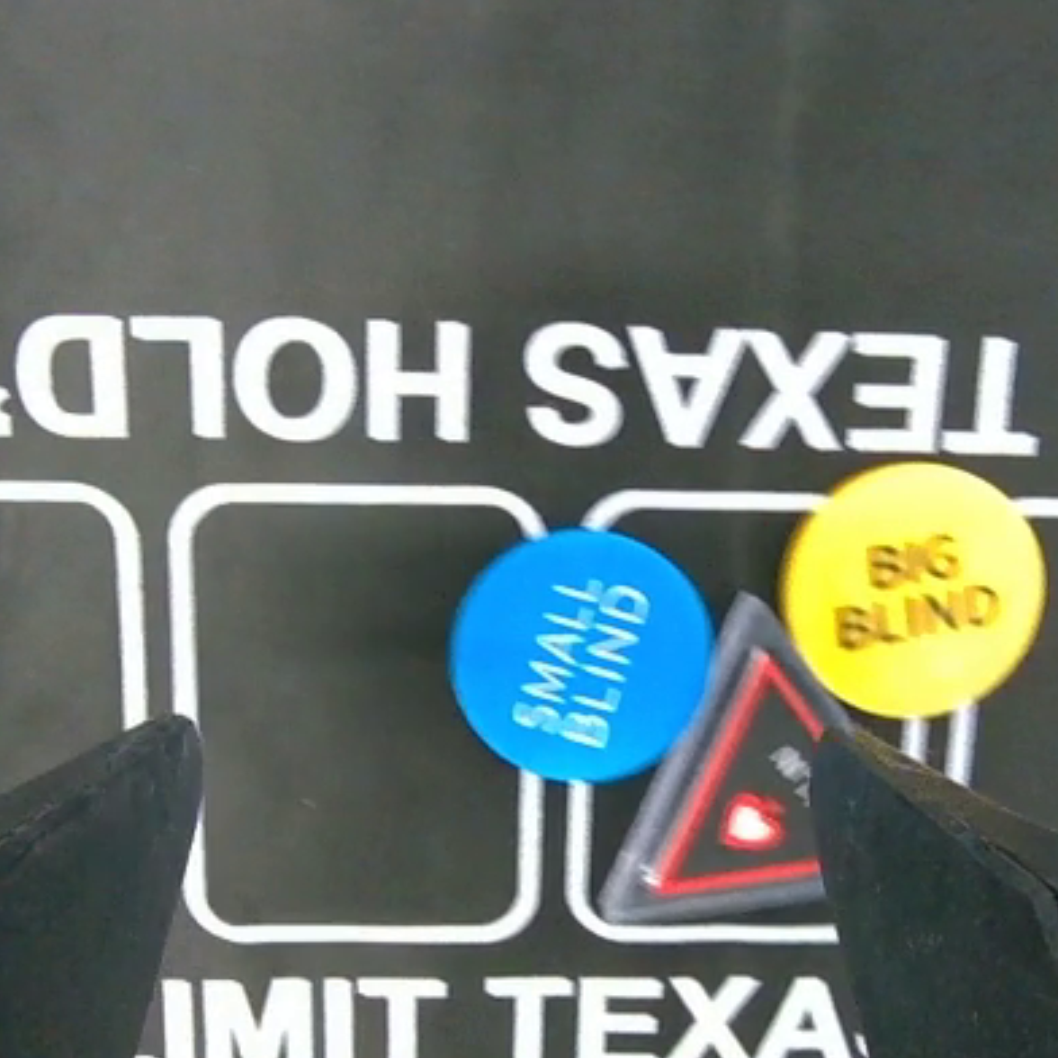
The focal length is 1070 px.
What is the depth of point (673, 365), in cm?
20.1
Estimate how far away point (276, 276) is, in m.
0.194
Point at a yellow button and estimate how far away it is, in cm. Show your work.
Location: (913, 573)
Edge pixels: (807, 660), (1021, 518)
Apparent size = √((1021 − 807)² + (660 − 518)²) = 257 px
Physical size ≈ 5.0 cm
Distance = focal length × physical size / apparent size = 1070 × 5.0 / 257 = 20.8 cm
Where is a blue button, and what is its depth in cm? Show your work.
Location: (581, 632)
Edge pixels: (460, 615), (701, 695)
Apparent size = √((701 − 460)² + (695 − 615)²) = 254 px
Physical size ≈ 5.0 cm
Distance = focal length × physical size / apparent size = 1070 × 5.0 / 254 = 21.1 cm
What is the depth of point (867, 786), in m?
0.125
